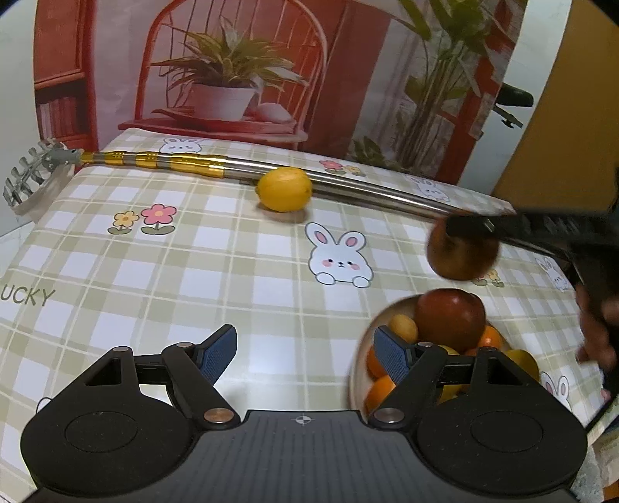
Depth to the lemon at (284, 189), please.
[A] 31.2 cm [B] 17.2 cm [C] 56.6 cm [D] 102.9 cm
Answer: A
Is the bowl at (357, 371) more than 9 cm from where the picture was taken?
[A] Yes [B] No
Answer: A
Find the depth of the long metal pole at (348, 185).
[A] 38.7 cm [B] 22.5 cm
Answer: A
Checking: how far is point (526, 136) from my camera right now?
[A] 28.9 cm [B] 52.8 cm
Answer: B
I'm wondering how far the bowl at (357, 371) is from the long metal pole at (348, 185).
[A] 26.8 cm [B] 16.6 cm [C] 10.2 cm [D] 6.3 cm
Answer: A
